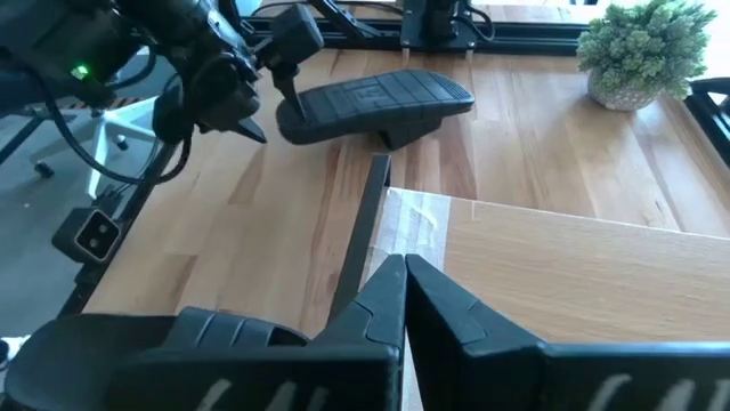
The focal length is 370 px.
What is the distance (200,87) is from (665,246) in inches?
13.97

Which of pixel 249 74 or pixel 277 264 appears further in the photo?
pixel 277 264

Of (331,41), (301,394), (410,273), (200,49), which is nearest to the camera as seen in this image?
(301,394)

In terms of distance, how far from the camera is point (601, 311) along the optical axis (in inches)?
8.23

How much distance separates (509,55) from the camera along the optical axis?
635mm

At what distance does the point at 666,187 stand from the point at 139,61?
1.867 feet

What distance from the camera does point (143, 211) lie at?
44.1 centimetres

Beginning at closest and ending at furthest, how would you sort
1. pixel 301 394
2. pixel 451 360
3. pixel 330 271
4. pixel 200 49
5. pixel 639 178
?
1. pixel 301 394
2. pixel 451 360
3. pixel 200 49
4. pixel 330 271
5. pixel 639 178

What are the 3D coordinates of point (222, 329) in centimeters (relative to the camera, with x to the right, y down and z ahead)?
(-12.0, 10.0, 29.7)

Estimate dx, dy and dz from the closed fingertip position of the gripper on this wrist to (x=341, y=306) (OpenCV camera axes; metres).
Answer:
(-0.025, 0.029, 0.067)

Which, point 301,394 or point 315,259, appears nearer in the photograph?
point 301,394

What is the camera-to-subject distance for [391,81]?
47.9 centimetres

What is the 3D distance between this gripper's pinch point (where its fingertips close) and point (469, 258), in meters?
0.131

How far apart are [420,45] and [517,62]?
0.545 feet

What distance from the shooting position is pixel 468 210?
251mm

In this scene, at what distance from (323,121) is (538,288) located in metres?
0.292

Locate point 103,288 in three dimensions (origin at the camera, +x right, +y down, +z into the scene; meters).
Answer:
(-0.278, 0.085, 0.379)

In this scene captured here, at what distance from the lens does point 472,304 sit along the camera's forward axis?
74mm

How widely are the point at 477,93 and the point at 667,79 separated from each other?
0.236 metres

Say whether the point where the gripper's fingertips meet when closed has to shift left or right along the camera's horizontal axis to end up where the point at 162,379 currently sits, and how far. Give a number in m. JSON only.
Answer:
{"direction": "left", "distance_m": 0.031}

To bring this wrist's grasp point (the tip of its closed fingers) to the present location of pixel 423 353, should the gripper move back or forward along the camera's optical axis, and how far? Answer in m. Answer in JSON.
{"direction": "back", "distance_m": 0.028}

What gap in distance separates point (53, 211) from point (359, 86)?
63.02 inches

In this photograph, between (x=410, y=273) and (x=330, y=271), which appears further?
(x=330, y=271)

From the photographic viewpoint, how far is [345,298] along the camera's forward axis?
0.588 feet

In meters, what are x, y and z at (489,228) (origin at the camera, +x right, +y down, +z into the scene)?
(0.077, 0.015, 0.242)

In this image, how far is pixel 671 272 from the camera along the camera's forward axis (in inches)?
8.77

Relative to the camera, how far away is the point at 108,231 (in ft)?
1.307
